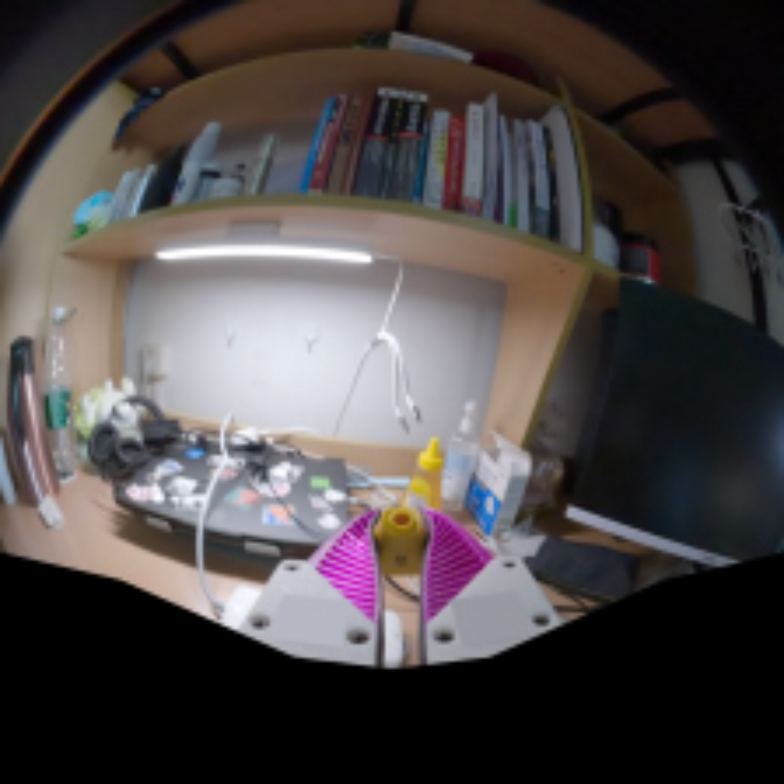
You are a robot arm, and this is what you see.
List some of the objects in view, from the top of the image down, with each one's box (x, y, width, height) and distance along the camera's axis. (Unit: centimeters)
book: [354, 88, 45, 108]; 32.9 cm
book: [388, 91, 39, 112]; 32.4 cm
book: [462, 102, 21, 115]; 33.1 cm
book: [542, 105, 42, 147]; 31.3 cm
book: [424, 108, 28, 102]; 35.0 cm
book: [444, 116, 22, 94]; 34.8 cm
book: [511, 119, 21, 112]; 34.0 cm
book: [525, 119, 25, 119]; 32.6 cm
yellow squeeze bottle: [402, 438, 42, 73]; 46.4 cm
black laptop with stickers: [116, 444, 230, 112]; 37.5 cm

